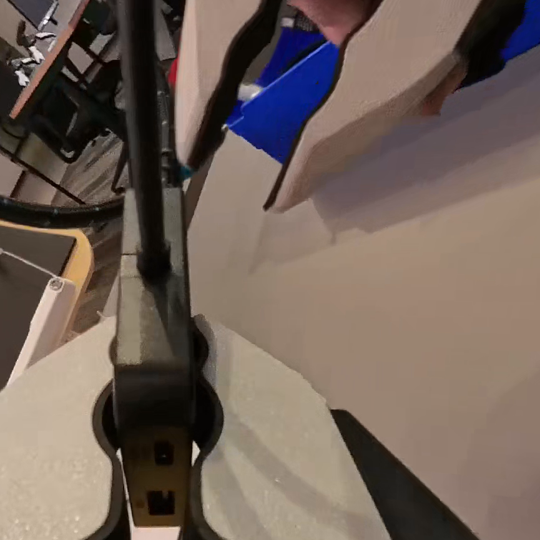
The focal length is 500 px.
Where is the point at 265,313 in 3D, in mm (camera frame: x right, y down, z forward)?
(-9, 47, 487)

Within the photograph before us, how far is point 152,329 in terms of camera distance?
0.275 feet

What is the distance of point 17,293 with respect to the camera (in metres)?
0.413

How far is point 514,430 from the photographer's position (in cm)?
28.8

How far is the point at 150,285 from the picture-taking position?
9.2 cm

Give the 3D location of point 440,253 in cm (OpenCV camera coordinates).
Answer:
(11.1, -0.4, 39.4)

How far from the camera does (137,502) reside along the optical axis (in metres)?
0.091

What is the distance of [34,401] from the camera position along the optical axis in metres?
0.085

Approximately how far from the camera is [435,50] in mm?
146

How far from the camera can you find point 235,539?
6.4cm

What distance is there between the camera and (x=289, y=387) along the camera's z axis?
0.328 feet
